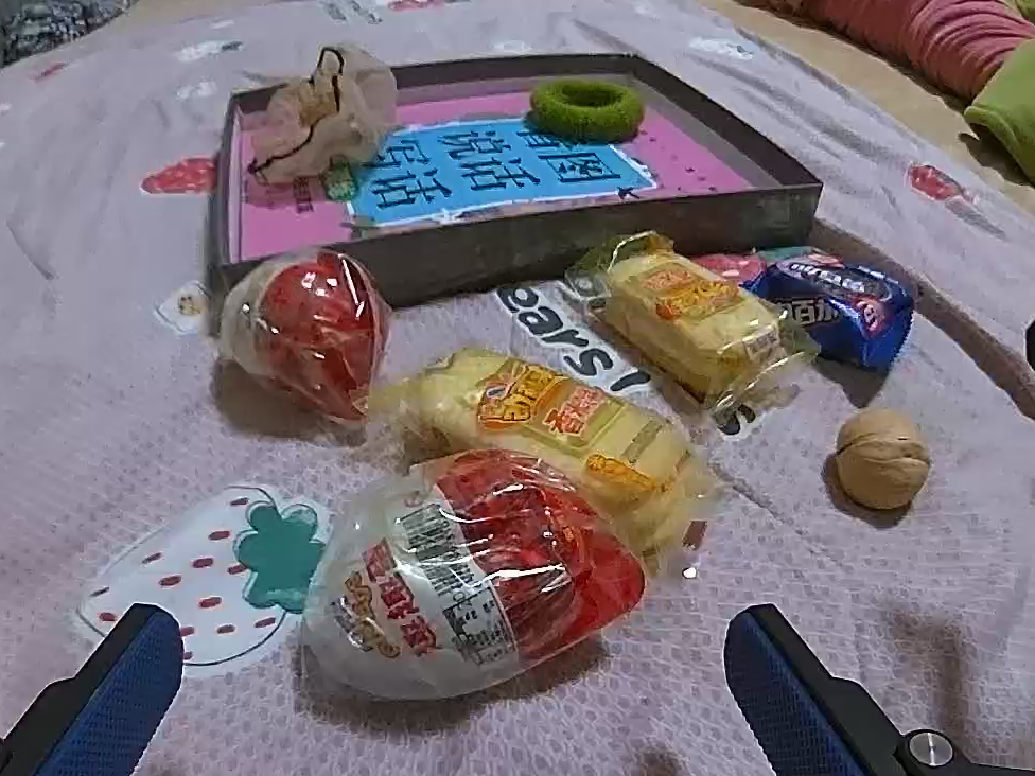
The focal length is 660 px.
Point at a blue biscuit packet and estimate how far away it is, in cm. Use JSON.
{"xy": [840, 306], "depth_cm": 21.8}
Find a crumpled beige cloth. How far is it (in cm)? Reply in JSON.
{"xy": [321, 119], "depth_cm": 31.7}
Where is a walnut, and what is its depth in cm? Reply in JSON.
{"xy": [881, 459], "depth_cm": 17.1}
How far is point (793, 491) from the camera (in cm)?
18.7
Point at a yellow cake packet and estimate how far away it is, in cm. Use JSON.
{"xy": [555, 427], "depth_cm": 17.7}
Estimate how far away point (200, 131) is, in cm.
40.6
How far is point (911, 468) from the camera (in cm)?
16.9
